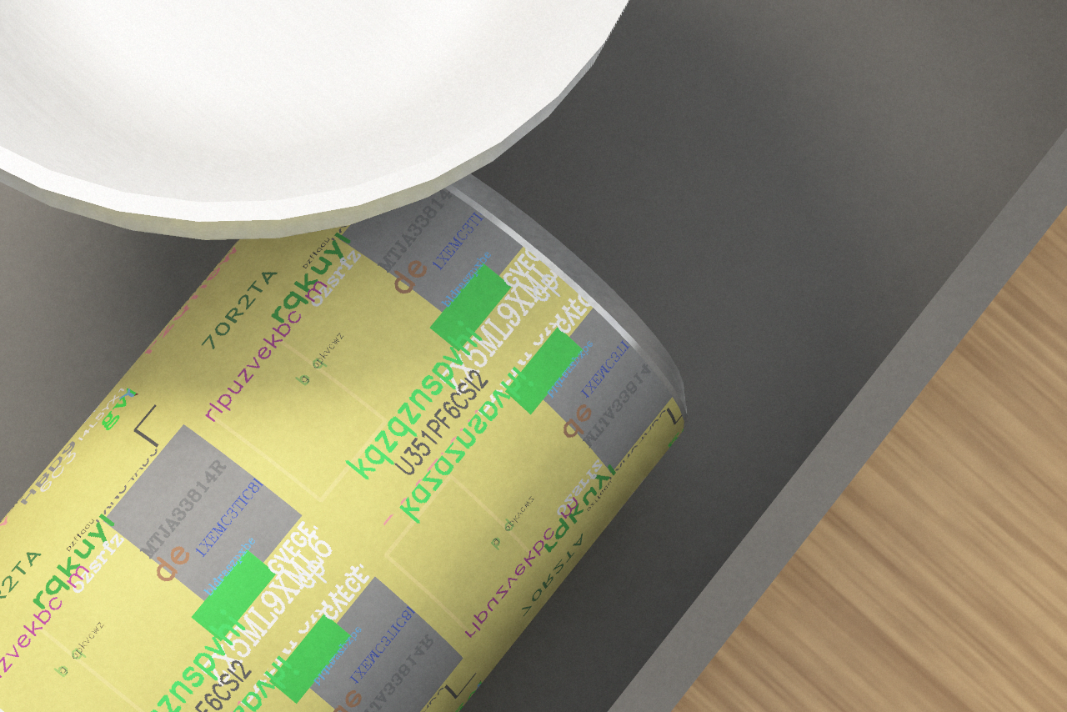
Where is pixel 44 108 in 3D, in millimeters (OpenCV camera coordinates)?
(-74, -37, 437)

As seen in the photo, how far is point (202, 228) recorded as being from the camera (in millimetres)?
402

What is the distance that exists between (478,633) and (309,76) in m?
0.090

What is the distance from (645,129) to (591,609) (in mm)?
85

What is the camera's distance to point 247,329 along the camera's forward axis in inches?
16.99

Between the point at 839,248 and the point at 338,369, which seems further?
the point at 839,248

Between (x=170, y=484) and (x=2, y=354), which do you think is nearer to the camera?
(x=170, y=484)

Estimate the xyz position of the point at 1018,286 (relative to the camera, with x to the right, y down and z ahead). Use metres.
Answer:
(0.085, -0.012, 0.508)

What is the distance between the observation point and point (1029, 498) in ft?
1.641

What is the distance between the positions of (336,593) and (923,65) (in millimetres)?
160

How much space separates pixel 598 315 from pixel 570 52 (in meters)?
0.042

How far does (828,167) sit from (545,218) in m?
0.051

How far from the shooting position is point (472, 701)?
48.8 cm

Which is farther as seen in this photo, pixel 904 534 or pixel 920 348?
pixel 904 534

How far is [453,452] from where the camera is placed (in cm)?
42.4

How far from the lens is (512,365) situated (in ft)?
1.400

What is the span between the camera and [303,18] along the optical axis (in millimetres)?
450

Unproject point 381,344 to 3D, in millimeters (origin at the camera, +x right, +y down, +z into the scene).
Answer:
(-22, -2, 425)

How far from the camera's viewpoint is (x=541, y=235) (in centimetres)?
43.1

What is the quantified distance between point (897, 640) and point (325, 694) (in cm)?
11.8

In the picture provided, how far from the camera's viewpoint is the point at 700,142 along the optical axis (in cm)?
50.9
